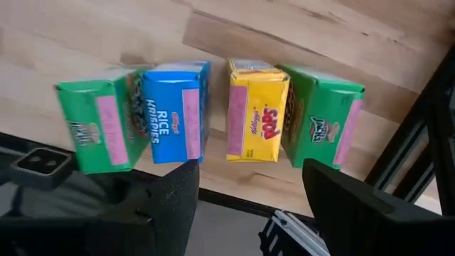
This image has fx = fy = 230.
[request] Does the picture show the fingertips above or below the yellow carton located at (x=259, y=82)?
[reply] below
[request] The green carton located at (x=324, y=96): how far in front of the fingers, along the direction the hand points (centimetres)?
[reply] ~6.7 centimetres
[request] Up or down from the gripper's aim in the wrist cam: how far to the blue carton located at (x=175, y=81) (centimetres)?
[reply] 3.0 centimetres up
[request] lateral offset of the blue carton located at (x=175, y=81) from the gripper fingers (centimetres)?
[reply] 4.9 centimetres to the left
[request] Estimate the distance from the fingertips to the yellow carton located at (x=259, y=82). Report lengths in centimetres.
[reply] ~7.5 centimetres
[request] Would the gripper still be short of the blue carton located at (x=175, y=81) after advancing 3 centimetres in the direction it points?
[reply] yep
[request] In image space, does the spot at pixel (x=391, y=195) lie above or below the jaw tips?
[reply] below
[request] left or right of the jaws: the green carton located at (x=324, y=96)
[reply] right
